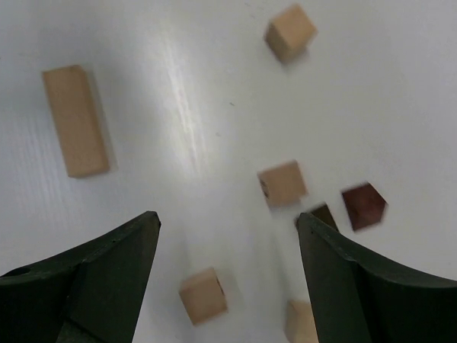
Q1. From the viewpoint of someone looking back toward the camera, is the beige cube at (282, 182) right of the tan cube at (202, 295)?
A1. no

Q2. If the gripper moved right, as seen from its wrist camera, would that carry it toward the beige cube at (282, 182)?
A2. yes

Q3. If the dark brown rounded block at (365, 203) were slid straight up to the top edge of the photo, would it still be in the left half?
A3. no

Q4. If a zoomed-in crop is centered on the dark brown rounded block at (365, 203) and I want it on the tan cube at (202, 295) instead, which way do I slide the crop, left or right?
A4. left

